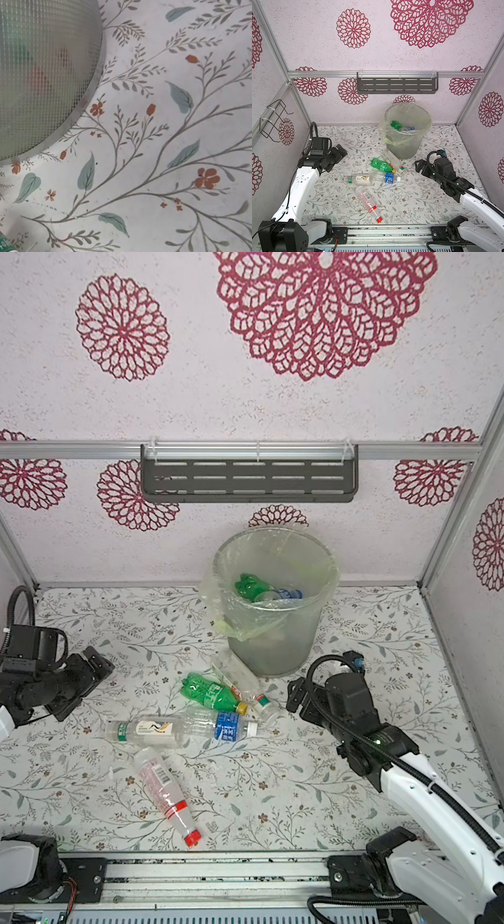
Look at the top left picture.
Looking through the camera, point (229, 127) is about 0.25 meters away.
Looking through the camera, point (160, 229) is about 0.23 meters away.
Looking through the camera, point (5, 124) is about 0.23 meters away.
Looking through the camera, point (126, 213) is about 0.24 meters away.
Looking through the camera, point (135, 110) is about 0.28 meters away.
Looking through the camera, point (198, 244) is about 0.23 meters away.
